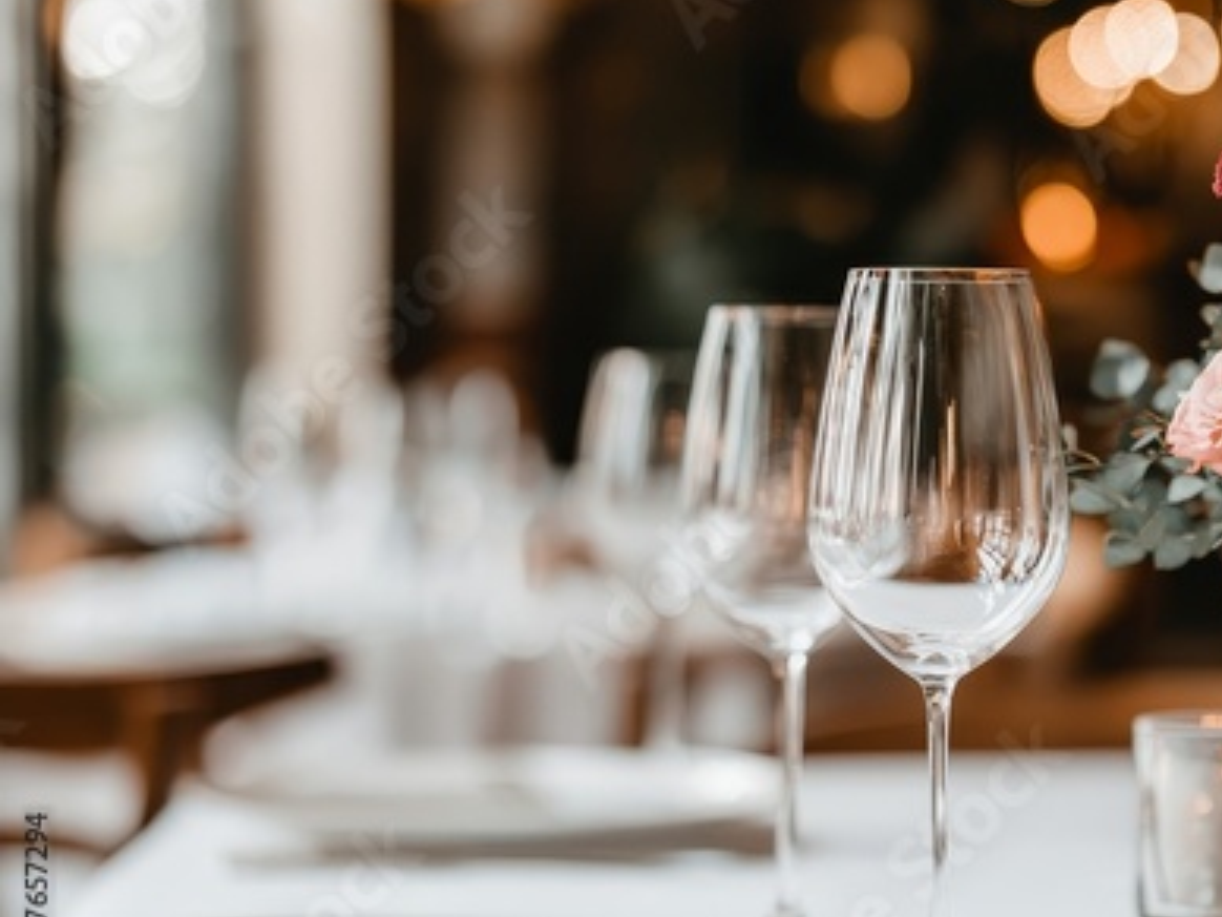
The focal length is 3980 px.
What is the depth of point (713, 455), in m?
1.378
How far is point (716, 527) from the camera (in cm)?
137.5
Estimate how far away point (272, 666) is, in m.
2.321
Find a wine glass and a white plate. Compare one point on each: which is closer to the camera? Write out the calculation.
Wine glass: pixel (936, 534), depth ≈ 117.5 cm
White plate: pixel (514, 792), depth ≈ 163.1 cm
Depths: 117.5 < 163.1
Closer: wine glass
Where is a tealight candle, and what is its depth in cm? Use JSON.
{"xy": [1217, 827], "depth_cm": 134.6}
